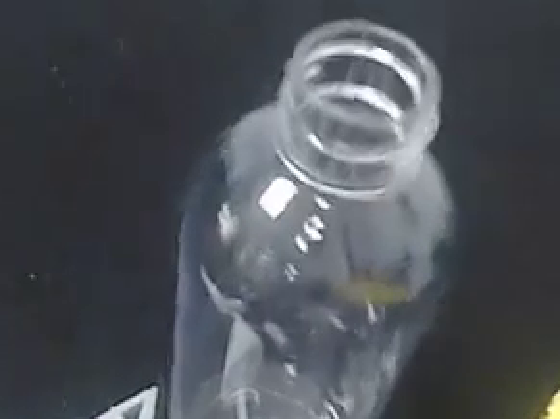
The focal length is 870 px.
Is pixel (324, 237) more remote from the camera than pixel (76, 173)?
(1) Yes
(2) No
2
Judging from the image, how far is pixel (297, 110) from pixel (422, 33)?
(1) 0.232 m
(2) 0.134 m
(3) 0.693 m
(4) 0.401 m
1
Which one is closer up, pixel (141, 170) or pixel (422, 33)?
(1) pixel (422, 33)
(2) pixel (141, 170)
2
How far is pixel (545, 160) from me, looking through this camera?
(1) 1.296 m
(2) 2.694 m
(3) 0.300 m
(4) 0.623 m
3
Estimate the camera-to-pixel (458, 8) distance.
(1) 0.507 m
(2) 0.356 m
2
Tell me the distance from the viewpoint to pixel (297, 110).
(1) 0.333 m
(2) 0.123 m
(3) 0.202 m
2
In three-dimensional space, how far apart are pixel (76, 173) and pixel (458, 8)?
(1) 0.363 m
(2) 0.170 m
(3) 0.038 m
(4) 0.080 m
2
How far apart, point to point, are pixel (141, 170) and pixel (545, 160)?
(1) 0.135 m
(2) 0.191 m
1
